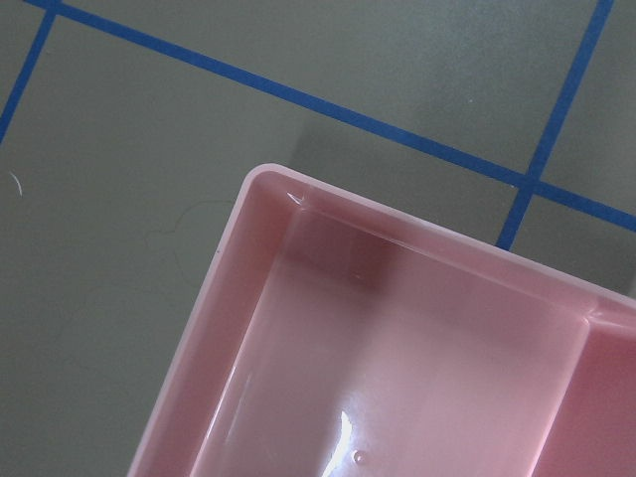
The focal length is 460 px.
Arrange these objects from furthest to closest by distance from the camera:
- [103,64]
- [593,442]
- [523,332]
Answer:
[103,64]
[523,332]
[593,442]

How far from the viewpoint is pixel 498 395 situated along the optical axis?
1.045 feet

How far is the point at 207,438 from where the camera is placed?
34.4 cm

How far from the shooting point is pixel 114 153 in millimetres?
366

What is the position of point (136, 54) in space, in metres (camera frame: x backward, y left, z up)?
(-0.367, 0.146, 0.146)

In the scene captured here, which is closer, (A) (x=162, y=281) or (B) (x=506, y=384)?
(B) (x=506, y=384)

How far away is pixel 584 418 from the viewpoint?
286mm

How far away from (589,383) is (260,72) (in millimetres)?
316

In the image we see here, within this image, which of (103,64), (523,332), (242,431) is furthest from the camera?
(103,64)

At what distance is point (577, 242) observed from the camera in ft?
1.043

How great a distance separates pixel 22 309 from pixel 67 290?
42mm

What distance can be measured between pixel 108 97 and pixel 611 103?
1.234 ft

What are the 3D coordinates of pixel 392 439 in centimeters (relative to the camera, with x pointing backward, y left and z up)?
(-32.6, -5.2, -14.4)

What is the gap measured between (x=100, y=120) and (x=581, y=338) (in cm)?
39.4

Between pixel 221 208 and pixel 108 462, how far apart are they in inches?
8.52

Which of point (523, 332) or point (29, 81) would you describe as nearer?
point (523, 332)

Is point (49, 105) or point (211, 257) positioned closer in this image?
point (211, 257)

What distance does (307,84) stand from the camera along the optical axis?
348mm

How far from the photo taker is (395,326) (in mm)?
330

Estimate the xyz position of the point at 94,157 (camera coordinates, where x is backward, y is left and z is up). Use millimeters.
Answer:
(-368, 180, 64)

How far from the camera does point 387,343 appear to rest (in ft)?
1.082

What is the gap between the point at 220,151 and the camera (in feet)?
1.162

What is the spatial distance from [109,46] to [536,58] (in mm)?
327
